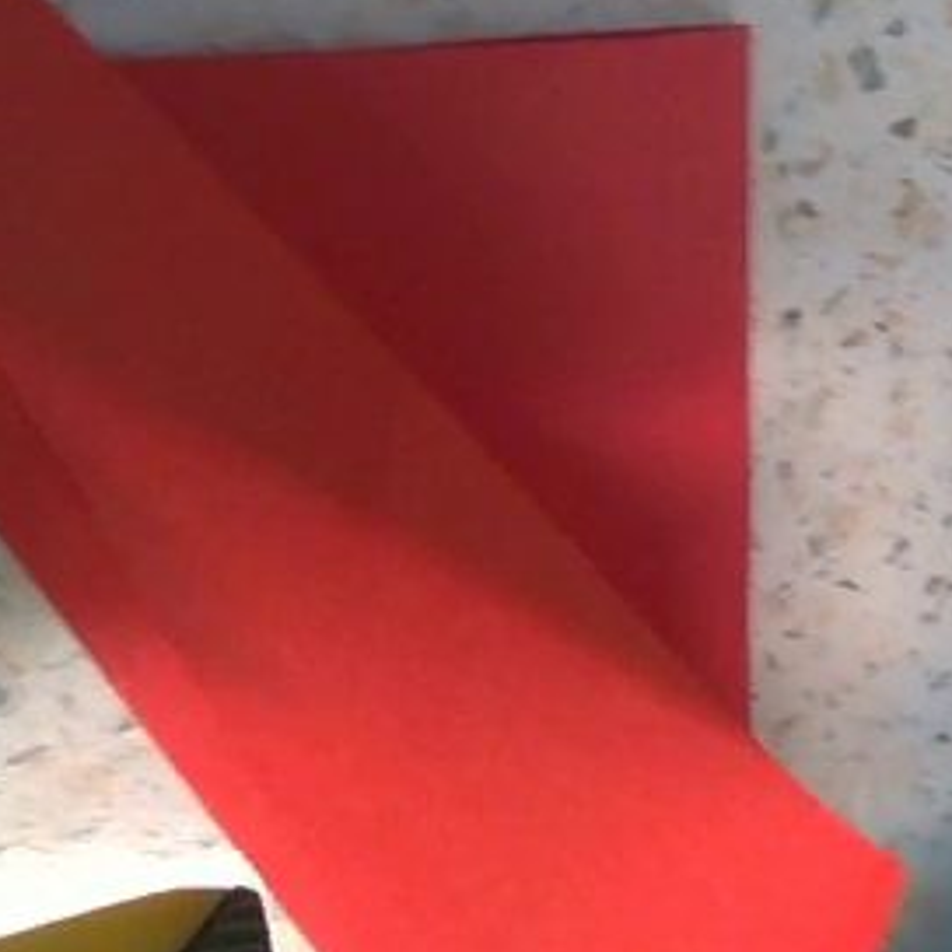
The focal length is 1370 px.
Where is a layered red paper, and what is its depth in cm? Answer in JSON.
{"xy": [327, 362], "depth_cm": 11.3}
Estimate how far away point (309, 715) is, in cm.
12.1
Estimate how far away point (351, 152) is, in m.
0.111
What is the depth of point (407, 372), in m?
0.117
